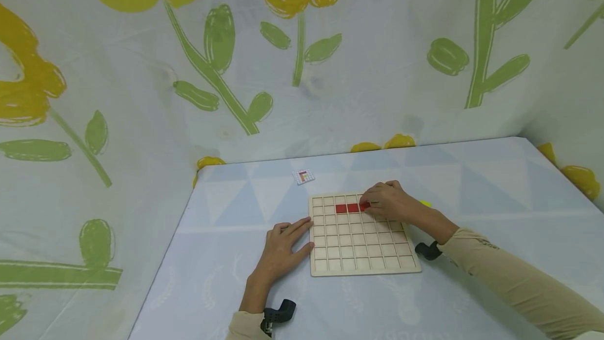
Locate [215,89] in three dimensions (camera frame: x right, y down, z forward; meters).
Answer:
(-0.218, -0.226, 0.576)

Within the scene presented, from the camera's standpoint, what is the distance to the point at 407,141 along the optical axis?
69.3 cm

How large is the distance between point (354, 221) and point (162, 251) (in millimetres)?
482

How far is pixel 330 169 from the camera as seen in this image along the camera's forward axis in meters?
0.679

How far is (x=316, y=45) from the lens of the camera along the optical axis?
0.501 m

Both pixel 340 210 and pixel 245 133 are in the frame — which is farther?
pixel 245 133

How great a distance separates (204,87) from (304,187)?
0.387 meters

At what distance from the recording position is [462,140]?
67.8 centimetres

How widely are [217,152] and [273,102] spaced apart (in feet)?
0.893

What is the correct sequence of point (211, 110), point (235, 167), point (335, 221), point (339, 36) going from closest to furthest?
1. point (339, 36)
2. point (335, 221)
3. point (211, 110)
4. point (235, 167)

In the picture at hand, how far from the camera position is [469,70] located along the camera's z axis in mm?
534

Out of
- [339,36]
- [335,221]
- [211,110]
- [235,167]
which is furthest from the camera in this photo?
[235,167]

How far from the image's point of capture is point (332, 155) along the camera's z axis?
0.726 meters

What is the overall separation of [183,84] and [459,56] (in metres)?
0.649

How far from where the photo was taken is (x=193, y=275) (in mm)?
522

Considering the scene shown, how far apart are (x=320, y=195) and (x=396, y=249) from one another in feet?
0.742

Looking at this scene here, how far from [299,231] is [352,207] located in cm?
15.1

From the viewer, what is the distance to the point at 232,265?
1.741 ft

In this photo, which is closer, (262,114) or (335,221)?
(335,221)

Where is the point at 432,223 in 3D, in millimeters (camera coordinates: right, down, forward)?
(240, 111, 424)

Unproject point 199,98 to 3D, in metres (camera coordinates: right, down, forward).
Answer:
(-0.267, -0.207, 0.592)

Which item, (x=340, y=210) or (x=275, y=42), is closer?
(x=275, y=42)

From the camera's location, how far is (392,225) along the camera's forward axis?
20.72 inches
